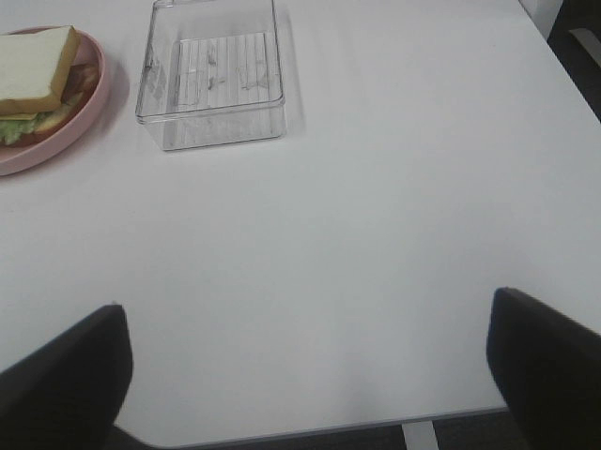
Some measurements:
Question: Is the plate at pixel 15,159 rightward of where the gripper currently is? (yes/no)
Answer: no

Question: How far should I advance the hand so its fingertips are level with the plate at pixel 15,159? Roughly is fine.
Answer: About 0.31 meters.

